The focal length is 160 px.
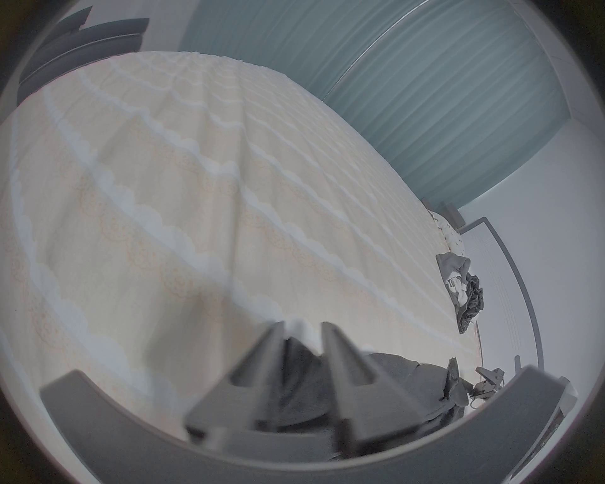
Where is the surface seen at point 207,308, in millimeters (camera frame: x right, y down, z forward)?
(-55, 39, 84)

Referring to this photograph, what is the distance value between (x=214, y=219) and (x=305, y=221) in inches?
3.64

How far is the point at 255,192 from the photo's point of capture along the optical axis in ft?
0.49

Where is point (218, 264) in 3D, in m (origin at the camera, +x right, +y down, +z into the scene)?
(-0.054, 0.014, 0.099)

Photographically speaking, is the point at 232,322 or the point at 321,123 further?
the point at 321,123

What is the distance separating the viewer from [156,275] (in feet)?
0.25

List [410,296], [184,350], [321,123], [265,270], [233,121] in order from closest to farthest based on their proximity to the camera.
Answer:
[184,350] → [265,270] → [233,121] → [410,296] → [321,123]

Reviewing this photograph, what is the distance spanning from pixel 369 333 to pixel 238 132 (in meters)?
0.28

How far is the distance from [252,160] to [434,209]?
1.96 meters

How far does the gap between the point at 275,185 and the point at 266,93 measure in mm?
377

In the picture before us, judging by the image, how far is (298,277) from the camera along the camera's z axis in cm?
13.4

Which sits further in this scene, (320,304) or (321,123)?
(321,123)

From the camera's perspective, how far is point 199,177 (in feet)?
0.39

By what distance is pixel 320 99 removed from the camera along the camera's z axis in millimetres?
1018

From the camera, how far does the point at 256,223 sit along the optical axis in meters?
0.13

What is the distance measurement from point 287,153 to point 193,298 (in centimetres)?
21.7

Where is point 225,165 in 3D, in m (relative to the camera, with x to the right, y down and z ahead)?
(-0.072, -0.072, 0.139)

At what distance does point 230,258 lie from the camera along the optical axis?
105mm

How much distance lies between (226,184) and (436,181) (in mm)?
1847

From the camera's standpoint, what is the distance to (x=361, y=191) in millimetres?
327

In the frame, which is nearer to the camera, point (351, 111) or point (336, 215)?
point (336, 215)

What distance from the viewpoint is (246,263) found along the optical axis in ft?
0.37

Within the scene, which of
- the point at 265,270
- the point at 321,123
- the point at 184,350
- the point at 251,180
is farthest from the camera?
the point at 321,123
